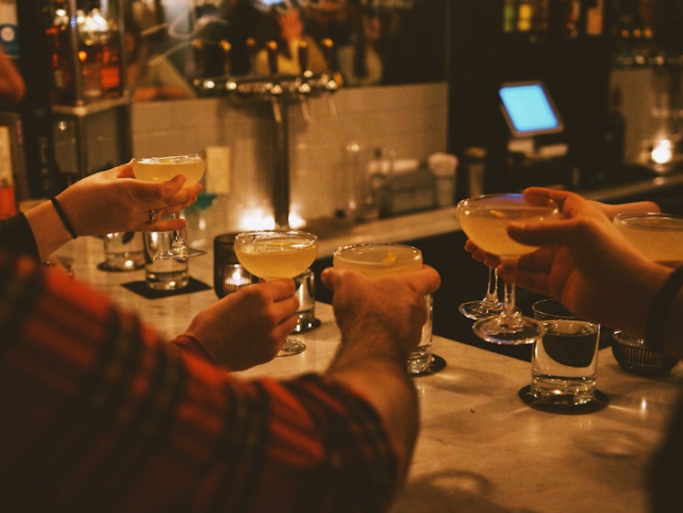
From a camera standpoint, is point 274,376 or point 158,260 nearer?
point 274,376

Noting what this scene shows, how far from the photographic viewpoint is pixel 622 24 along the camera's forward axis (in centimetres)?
566

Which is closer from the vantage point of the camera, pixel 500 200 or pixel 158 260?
pixel 500 200

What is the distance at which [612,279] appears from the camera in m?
1.23

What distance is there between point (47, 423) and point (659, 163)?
5.46 meters

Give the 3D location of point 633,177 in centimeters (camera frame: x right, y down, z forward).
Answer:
(172, -47, 504)

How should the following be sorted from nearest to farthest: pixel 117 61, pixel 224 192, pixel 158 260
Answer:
pixel 158 260 < pixel 117 61 < pixel 224 192

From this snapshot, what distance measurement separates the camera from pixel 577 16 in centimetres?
477

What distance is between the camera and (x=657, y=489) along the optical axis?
804 mm

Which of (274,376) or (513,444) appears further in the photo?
(274,376)

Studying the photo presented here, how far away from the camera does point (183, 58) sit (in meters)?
3.83

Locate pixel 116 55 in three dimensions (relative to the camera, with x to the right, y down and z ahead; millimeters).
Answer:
(-859, -768, 3152)

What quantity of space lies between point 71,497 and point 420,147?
4.18 metres

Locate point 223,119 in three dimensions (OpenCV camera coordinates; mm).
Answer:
(-552, -643, 3898)

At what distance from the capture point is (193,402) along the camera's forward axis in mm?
711

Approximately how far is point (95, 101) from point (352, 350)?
7.62 ft

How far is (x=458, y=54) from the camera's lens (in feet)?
15.2

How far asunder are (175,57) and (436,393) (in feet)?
8.78

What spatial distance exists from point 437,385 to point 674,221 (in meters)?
0.53

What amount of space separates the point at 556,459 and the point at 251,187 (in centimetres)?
294

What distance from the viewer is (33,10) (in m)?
3.04

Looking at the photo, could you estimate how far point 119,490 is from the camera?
668mm

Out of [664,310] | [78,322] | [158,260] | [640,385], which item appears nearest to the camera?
[78,322]
